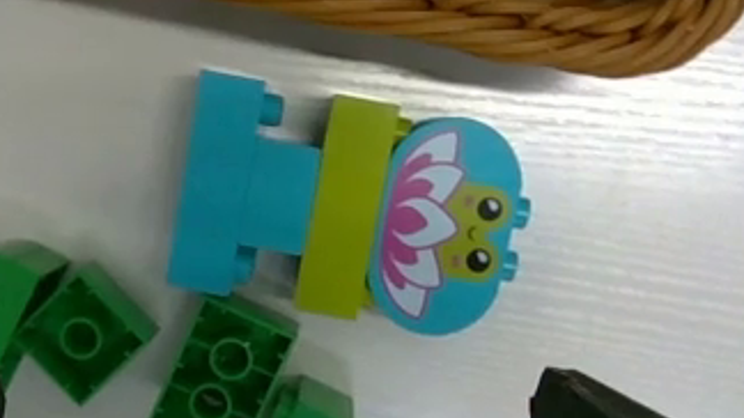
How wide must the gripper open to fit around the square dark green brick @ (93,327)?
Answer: 35 mm
